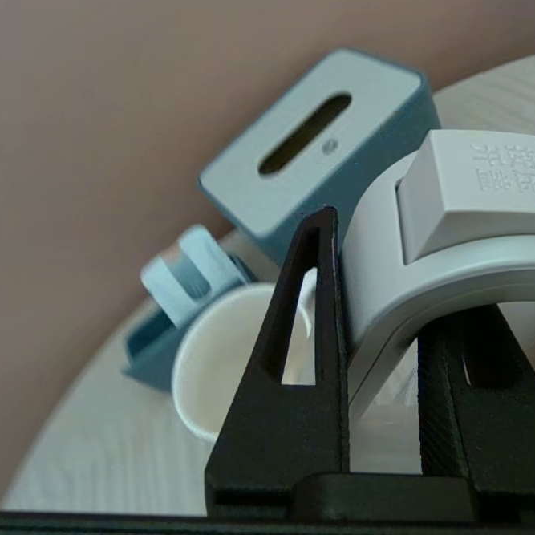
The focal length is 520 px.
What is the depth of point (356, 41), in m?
0.453
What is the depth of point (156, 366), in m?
0.412
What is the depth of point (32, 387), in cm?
52.3
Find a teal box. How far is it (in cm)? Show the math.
Position in the image: (351, 119)
Edges: (244, 231), (411, 70)
Size in pixels = sqrt((411 - 244)^2 + (231 - 70)^2) = 232 px
Physical size ≈ 17.4 cm
Depth = focal length * physical size / size in pixels = 520 * 17.4 / 232 = 39.0 cm
